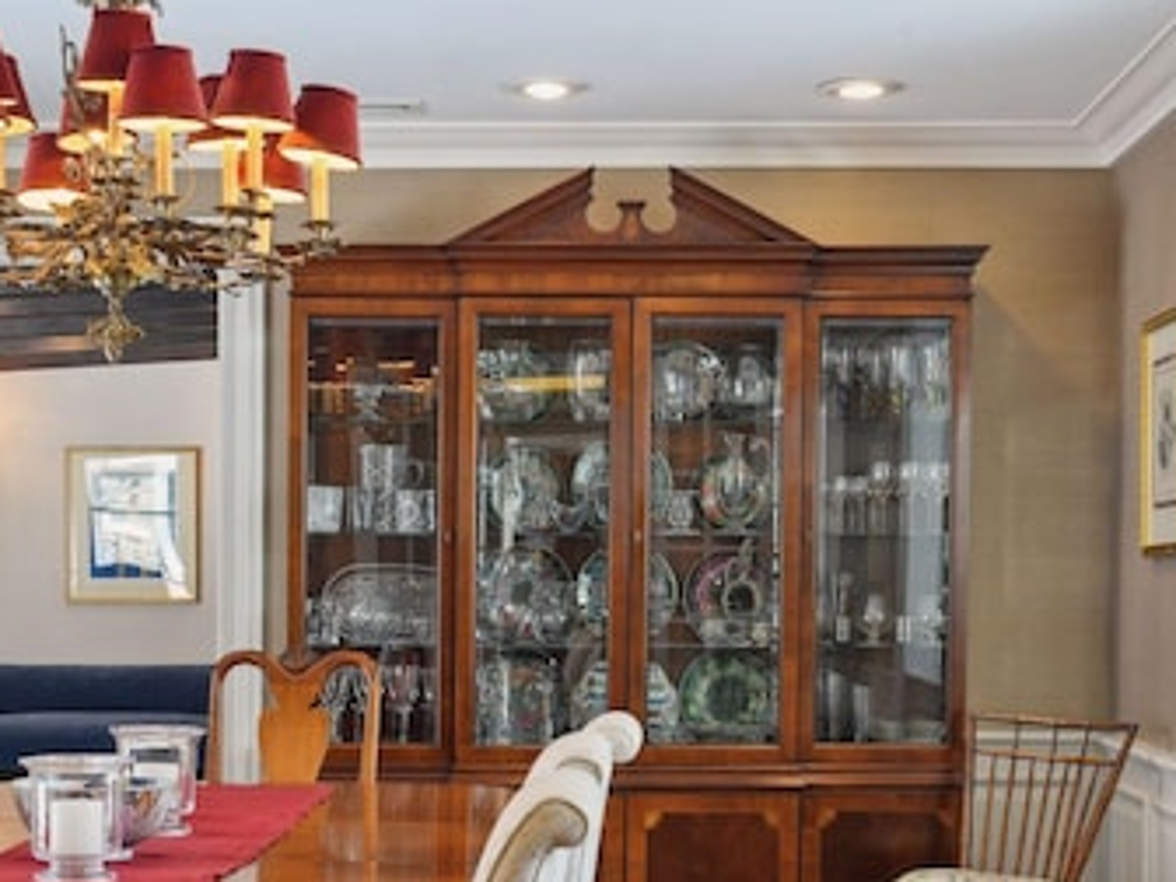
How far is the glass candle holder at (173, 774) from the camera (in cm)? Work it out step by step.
Edge pixels: (160, 723), (160, 835)
Actual size ≈ 18.3 cm
Size in the image = 835 - 723 = 112 px
Focal length ≈ 1850 px
Distance = focal length × actual size / size in the image = 1850 × 18.3 / 112 = 302.3 cm
